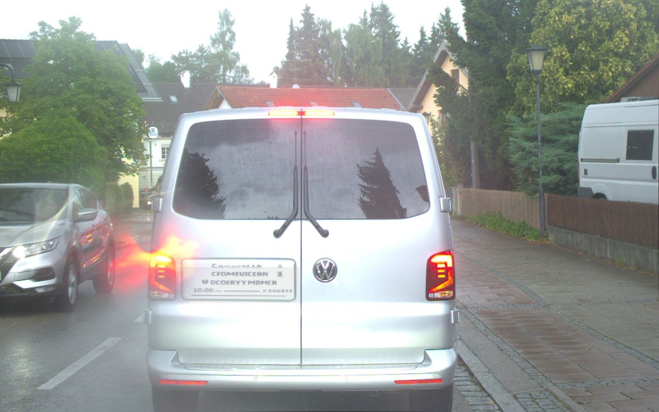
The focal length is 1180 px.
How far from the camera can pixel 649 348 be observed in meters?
10.5

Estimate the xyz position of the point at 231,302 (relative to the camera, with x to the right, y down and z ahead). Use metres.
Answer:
(-0.54, 0.57, 6.63)

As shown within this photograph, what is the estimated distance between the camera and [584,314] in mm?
13397

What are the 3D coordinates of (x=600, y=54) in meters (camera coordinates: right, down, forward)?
(6.45, -3.46, 27.71)

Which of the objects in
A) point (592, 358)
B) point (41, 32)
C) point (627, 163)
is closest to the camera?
point (592, 358)

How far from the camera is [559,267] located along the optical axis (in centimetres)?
1883

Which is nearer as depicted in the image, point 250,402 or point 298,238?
point 298,238

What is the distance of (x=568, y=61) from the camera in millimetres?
27687

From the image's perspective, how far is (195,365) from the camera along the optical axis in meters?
6.53

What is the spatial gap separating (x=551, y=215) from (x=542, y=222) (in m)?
0.85

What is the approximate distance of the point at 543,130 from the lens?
2738cm

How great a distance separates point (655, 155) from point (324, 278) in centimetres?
1521

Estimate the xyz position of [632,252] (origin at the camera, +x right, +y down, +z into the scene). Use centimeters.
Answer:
(484, 80, 1863)

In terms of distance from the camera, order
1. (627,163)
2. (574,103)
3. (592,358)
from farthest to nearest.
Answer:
(574,103), (627,163), (592,358)

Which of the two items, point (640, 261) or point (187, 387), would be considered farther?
point (640, 261)

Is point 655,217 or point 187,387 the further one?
point 655,217

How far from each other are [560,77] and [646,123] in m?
6.97

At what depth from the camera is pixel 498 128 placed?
32318mm

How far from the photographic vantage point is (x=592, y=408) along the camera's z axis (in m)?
7.74

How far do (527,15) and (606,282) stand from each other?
1699 centimetres

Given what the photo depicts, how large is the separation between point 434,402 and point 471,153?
3443 cm

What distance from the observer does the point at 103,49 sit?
57327mm

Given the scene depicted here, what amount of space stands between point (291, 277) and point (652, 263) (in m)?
12.0
